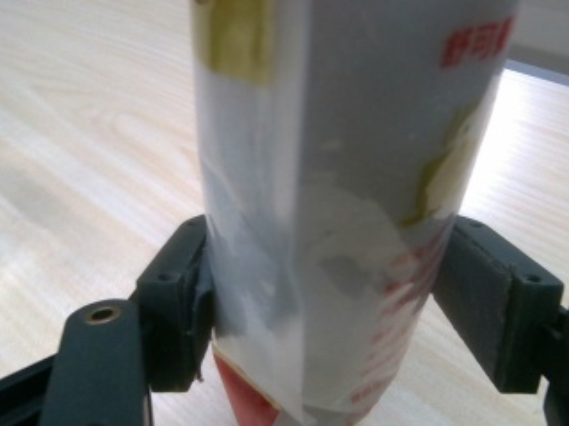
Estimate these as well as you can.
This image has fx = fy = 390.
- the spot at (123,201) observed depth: 0.223 m
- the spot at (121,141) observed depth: 0.268 m
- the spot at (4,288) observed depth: 0.177 m
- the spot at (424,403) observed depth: 0.145 m
